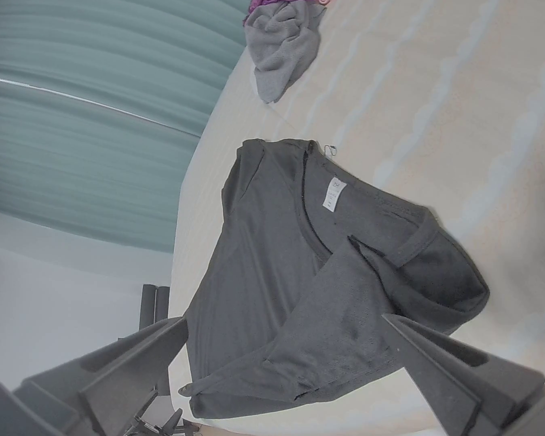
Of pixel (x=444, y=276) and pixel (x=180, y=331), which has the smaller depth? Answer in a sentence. Pixel (x=180, y=331) is nearer.
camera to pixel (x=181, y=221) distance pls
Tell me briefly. About 109.7 cm.
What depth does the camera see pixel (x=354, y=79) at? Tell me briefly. Looks like 21.6 cm.
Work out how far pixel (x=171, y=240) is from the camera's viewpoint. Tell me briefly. About 242.6 cm from the camera.
